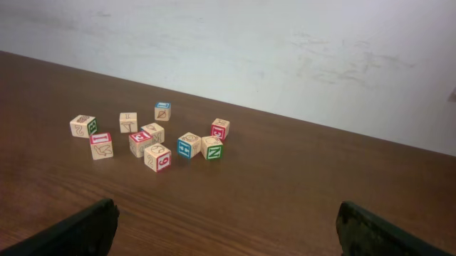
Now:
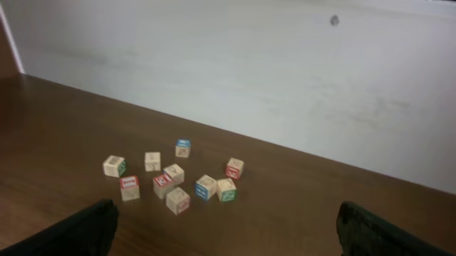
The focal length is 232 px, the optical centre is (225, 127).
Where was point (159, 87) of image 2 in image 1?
[134, 53]
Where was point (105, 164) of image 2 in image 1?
[72, 123]
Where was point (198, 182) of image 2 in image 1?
[180, 138]
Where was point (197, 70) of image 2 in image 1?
[176, 31]
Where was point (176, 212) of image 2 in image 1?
[155, 169]
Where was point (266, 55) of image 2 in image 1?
[250, 11]
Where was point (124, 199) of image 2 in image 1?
[94, 157]
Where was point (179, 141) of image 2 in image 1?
[158, 103]
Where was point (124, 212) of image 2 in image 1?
[95, 170]
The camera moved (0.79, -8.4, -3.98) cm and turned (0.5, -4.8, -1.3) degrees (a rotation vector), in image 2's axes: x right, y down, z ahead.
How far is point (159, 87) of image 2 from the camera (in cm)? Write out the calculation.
In image 1: (134, 53)
Lens distortion: small
Without the rotation = (134, 53) rotated by (-0.5, 4.8, 1.3) degrees = (158, 56)
Shift in y = 56 − 87 = -31 px
Pixels from centre = 56 − 127 = -71 px
Depth = (focal length × move down − pixels from centre × move ahead) / shift = (232 × (-8.4) − (-71) × (-3.98)) / (-31) = (-1948.8 − 282.58) / (-31) = -2231.38 / (-31) = 72.0 cm
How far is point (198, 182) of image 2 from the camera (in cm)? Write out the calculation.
In image 1: (180, 138)
Lens distortion: small
Without the rotation = (180, 138) rotated by (-0.5, 4.8, 1.3) degrees = (200, 139)
Shift in y = 139 − 182 = -43 px
Pixels from centre = 139 − 127 = 12 px
Depth = (focal length × move down − pixels from centre × move ahead) / shift = (232 × (-8.4) − 12 × (-3.98)) / (-43) = (-1948.8 − (-47.76)) / (-43) = -1901.04 / (-43) = 44.2 cm
